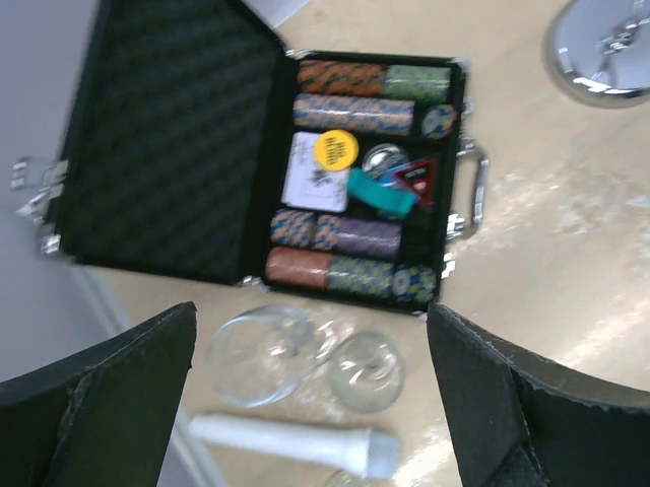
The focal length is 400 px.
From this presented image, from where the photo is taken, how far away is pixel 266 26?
17.62 inches

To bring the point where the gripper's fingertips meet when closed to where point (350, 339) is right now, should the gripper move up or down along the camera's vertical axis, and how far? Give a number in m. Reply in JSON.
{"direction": "down", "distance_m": 0.083}

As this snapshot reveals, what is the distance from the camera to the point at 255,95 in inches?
17.96

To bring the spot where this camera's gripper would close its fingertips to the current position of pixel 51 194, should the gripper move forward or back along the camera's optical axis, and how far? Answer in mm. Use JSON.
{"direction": "forward", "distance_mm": 135}

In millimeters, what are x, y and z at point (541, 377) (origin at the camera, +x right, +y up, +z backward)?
(42, -26, -78)

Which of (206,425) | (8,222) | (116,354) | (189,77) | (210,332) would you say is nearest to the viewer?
(116,354)

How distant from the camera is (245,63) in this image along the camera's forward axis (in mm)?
438

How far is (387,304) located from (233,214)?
19.6 cm

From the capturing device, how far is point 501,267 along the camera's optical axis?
1.463 ft

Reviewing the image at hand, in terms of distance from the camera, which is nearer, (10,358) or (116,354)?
(116,354)

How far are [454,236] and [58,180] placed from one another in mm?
362

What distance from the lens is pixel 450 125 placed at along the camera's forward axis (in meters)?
0.435

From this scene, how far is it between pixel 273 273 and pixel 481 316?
238 mm

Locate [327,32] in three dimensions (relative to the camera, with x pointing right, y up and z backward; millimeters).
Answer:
(-5, 284, -521)

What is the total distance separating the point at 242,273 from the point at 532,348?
13.03 inches

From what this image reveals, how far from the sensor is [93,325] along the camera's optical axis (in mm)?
530

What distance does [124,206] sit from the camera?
0.331 meters

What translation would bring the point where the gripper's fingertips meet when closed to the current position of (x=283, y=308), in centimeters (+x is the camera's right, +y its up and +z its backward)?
(-4.9, -5.1, -32.9)

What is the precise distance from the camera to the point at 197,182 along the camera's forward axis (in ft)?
1.301

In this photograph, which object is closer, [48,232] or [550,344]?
[48,232]

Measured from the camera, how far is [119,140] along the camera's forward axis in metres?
0.324

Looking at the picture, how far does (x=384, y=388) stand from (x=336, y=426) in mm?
70

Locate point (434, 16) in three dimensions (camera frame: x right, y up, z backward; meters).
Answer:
(0.131, 0.294, -0.501)

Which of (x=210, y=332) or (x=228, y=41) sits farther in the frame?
(x=210, y=332)

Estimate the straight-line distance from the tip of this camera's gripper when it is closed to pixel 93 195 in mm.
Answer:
247

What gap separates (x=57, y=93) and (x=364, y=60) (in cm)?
36.5

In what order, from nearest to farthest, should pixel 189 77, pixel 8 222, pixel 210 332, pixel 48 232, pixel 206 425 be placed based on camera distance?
pixel 48 232 < pixel 189 77 < pixel 206 425 < pixel 210 332 < pixel 8 222
